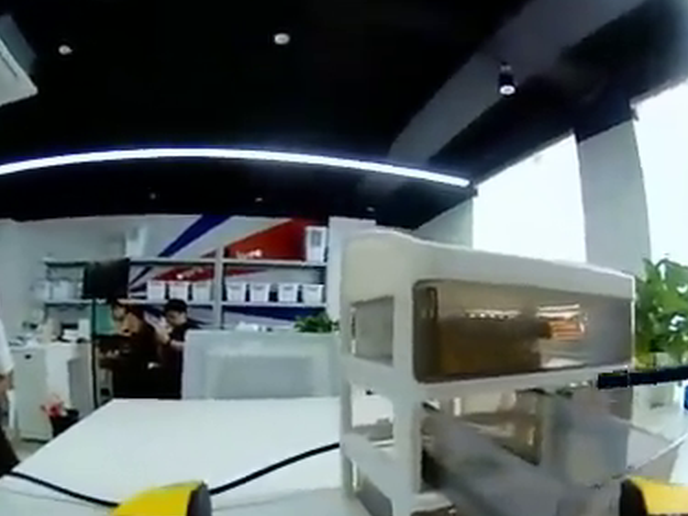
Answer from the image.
Question: If I'm looking through this camera, how far away is the spot at pixel column 72, row 267? [metres] Roughly is fine.
Answer: Maybe 4.4m.

Question: Measure how much further back the spot at pixel column 663, row 395 is relative to the spot at pixel column 413, row 360. [metres] Roughly is fine.
Answer: It's 0.4m deeper.

Question: Q: distance between the spot at pixel column 261, row 122 and the spot at pixel column 413, row 360? [metres] Roughly is fine.
Answer: Roughly 3.8m in a straight line.

